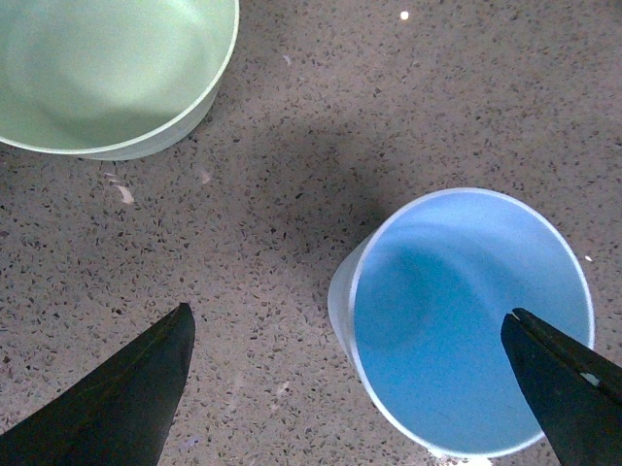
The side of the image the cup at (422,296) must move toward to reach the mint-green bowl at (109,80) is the left.
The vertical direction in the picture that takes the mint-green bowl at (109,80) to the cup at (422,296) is down.
